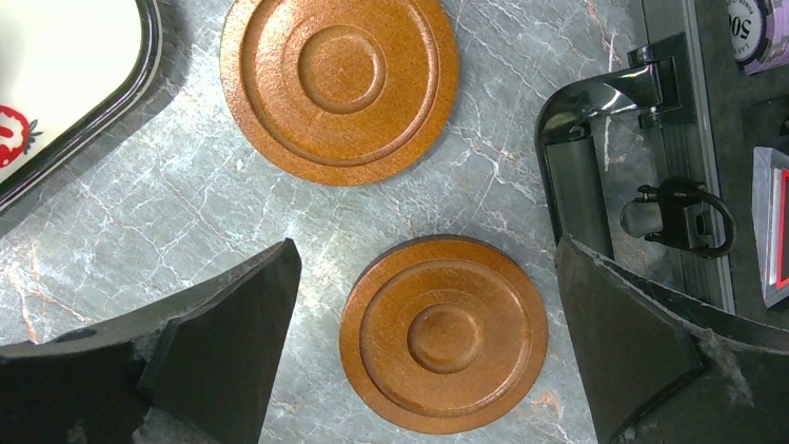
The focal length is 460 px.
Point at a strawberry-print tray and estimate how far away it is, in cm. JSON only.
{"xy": [72, 7], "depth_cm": 20.6}
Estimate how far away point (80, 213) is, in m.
0.228
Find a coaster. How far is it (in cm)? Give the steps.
Position in the image: (445, 326)
Edges: (340, 335), (547, 335)
Size in the image = 547 - 340 = 207 px
Actual size ≈ 10.8 cm
Distance from the camera = focal length * actual size / size in the image = 460 * 10.8 / 207 = 24.0 cm
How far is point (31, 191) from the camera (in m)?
0.222
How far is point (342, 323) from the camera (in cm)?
23.4
